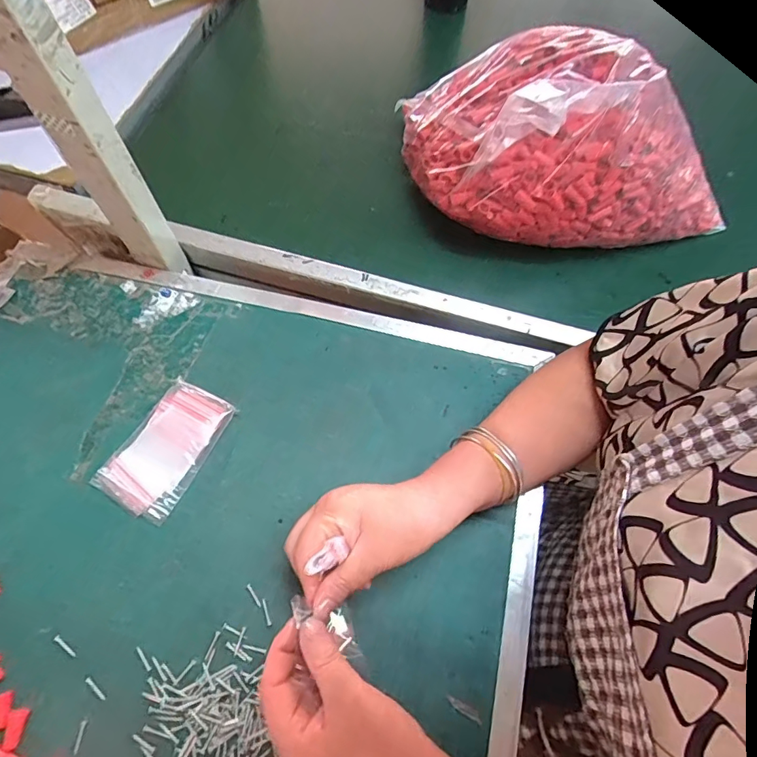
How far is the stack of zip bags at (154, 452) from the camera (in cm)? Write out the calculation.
Edges: (202, 389), (123, 507)
Actual size ≈ 12.7 cm
Size in the image = √((202 - 123)² + (507 - 389)²) = 142 px
Focal length ≈ 460 px
Depth = focal length · actual size / size in the image = 460 · 12.7 / 142 = 41.1 cm
